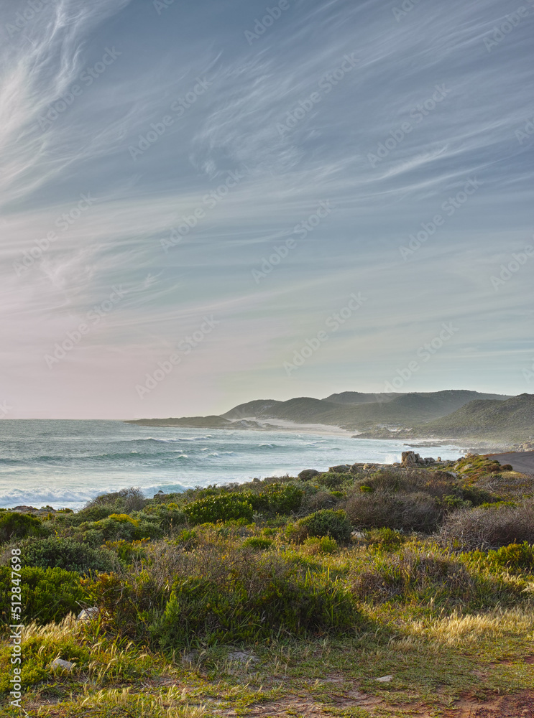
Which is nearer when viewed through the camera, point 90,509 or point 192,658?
point 192,658

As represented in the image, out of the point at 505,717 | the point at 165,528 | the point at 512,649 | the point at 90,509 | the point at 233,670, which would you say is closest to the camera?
the point at 505,717

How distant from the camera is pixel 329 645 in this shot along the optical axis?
480 centimetres

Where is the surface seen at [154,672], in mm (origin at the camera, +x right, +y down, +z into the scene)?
(-933, 2594, 3947)

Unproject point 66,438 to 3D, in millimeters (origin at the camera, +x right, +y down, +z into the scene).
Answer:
(-30586, 12114, 72812)

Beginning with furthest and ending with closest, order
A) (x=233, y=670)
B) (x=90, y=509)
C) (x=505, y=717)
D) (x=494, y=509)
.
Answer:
(x=90, y=509) → (x=494, y=509) → (x=233, y=670) → (x=505, y=717)

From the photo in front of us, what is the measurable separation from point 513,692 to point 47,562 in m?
6.04

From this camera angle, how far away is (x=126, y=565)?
670 cm

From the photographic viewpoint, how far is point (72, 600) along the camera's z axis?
5352 mm

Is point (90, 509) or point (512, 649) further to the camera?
point (90, 509)

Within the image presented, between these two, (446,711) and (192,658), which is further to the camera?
(192,658)

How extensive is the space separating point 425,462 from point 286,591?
116 ft

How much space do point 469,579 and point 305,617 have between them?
9.54 feet

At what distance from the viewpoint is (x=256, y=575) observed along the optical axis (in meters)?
5.34

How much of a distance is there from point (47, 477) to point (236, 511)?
25.7m

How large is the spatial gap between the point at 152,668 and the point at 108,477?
112 feet

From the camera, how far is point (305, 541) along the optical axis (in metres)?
10.1

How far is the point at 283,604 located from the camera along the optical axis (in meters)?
5.23

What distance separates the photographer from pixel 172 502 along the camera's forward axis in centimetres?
1847

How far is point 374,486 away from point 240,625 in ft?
38.9

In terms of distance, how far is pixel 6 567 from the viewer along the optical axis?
5.96 m

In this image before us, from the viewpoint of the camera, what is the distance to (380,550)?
8984 mm

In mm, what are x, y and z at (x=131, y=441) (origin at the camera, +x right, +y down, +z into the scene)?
(-19354, 11890, 68375)
